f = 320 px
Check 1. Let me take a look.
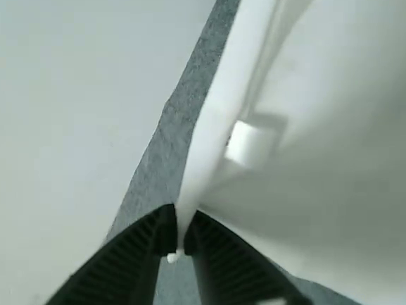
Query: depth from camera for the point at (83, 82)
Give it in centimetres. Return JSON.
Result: {"estimate_cm": 32.8}
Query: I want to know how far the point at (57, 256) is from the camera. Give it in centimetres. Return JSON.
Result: {"estimate_cm": 43.5}
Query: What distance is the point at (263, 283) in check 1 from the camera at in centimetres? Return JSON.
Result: {"estimate_cm": 8.8}
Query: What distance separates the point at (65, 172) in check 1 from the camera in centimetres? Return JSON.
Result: {"estimate_cm": 37.2}
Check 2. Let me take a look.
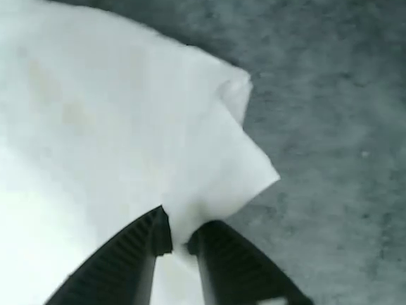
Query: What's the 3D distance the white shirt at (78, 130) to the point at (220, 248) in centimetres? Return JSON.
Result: {"estimate_cm": 8.9}
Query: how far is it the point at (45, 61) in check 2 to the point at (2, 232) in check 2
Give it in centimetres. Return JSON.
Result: {"estimate_cm": 9.4}
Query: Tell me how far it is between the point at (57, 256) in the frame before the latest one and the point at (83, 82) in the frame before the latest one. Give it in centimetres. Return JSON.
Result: {"estimate_cm": 25.3}
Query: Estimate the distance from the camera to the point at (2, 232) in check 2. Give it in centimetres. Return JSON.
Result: {"estimate_cm": 16.6}
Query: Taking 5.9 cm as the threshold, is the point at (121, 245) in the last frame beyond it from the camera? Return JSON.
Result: {"estimate": true}
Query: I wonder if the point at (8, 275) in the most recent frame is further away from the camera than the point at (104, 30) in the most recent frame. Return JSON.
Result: {"estimate": true}
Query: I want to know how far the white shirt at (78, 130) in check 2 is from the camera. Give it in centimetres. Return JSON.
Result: {"estimate_cm": 14.9}
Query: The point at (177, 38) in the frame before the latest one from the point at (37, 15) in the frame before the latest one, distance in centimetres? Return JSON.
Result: {"estimate_cm": 14.1}
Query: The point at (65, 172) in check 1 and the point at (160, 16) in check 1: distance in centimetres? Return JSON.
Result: {"estimate_cm": 20.6}
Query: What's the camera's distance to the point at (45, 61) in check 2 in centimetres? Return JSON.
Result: {"estimate_cm": 14.2}
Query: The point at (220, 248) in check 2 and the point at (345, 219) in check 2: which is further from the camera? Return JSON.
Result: {"estimate": "point at (345, 219) in check 2"}
